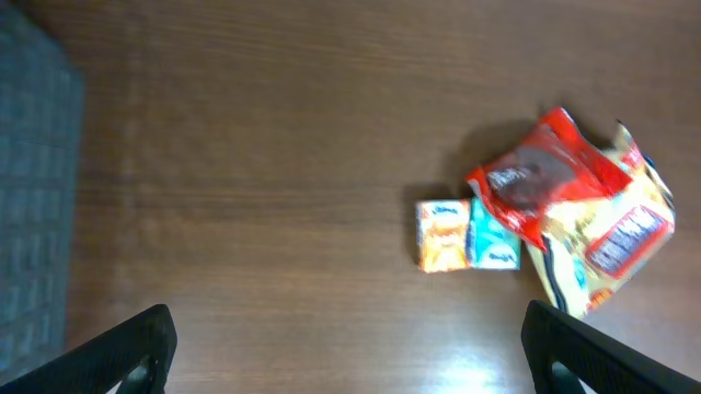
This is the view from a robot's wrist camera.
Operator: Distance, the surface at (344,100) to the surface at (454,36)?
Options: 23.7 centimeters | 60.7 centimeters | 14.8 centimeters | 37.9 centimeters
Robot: 14.8 centimeters
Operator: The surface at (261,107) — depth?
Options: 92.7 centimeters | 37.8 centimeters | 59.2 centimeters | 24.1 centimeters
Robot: 37.8 centimeters
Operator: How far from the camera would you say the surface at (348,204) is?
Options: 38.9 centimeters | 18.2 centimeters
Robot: 38.9 centimeters
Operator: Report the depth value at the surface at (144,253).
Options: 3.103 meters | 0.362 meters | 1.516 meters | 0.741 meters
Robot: 0.362 meters
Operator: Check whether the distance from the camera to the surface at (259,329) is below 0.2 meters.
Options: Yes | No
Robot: No
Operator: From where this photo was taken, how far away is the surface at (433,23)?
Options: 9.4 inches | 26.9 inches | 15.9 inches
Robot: 15.9 inches
